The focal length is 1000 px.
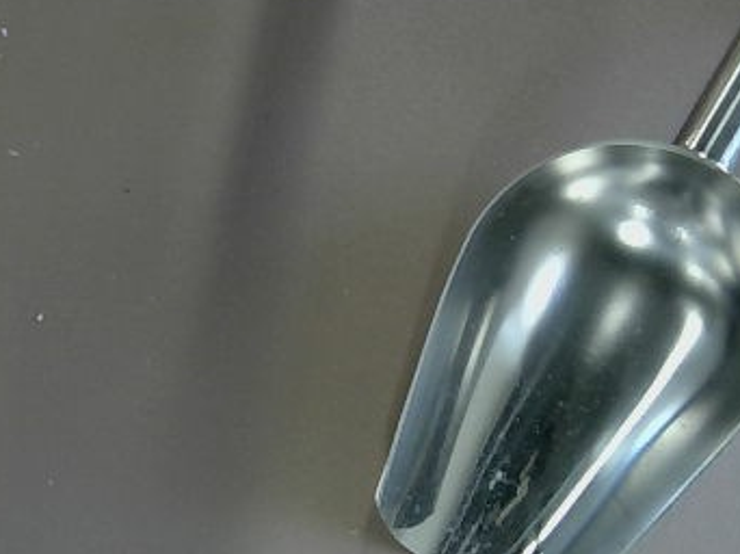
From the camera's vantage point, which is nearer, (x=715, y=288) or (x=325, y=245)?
(x=715, y=288)

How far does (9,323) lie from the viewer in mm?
323

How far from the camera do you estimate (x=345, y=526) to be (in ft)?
1.067

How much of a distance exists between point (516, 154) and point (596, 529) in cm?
12.3

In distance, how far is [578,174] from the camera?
291 mm

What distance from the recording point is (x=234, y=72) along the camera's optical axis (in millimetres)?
329

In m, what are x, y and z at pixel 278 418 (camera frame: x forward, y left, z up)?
(0.324, 0.030, -0.046)

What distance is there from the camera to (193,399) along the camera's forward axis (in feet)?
1.061

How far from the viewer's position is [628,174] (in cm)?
29.0

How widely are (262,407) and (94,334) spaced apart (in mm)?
60

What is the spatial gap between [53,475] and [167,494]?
3.8 centimetres

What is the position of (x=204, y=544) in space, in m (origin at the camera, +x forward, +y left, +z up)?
(0.321, 0.054, -0.087)

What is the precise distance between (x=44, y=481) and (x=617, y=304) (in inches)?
7.50

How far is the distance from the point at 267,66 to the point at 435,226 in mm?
76

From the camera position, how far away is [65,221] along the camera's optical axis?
325mm

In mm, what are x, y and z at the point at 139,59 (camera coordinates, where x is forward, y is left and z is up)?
(328, 75, 71)

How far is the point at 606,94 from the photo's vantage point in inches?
13.12

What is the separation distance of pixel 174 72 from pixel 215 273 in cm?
6.7

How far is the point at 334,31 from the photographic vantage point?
331 mm

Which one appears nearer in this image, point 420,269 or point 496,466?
point 496,466

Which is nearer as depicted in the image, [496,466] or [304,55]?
[496,466]
